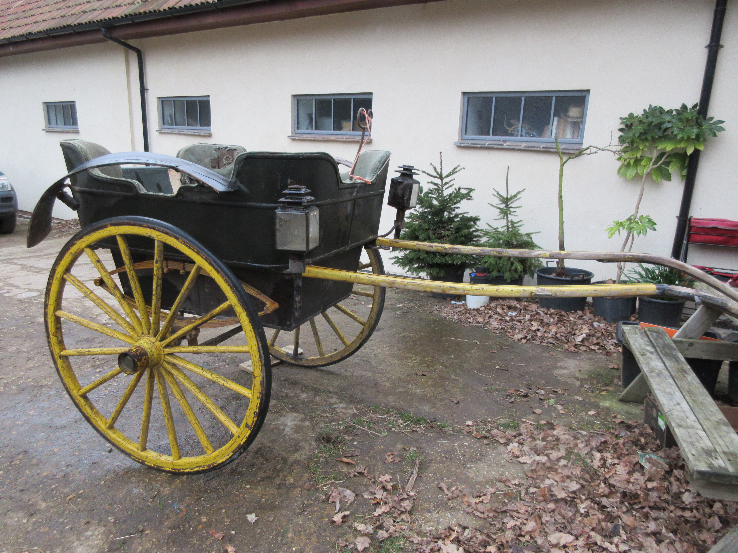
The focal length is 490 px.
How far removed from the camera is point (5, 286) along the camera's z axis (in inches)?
219

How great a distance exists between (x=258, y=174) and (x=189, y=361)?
1440mm

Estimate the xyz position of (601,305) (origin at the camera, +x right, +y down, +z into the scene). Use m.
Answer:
(2.23, 0.28, 4.70)

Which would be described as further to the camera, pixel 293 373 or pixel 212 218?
pixel 293 373

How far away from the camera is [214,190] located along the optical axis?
2107 mm

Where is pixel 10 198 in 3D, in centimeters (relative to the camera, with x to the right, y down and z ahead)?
(-613, -133, 838)

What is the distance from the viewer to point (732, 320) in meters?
4.17

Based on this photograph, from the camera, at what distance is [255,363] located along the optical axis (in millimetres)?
2045

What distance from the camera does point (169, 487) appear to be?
7.72 ft

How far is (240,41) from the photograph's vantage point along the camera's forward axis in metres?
6.96

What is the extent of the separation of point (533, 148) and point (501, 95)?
27.5 inches

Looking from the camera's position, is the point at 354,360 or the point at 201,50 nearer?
the point at 354,360

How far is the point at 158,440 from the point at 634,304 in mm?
4301

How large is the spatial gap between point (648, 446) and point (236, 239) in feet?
7.91

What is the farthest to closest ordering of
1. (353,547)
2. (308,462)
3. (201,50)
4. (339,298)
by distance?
(201,50), (339,298), (308,462), (353,547)

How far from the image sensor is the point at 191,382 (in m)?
2.24

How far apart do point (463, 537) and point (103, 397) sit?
2.44 meters

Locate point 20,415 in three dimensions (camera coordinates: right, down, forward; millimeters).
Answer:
(-2099, 838, 2961)

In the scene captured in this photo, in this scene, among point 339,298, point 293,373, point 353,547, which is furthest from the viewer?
point 293,373

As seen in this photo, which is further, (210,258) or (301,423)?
(301,423)

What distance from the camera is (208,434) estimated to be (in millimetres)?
2793

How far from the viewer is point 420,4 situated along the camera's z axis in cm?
549

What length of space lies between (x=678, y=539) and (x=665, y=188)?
352cm
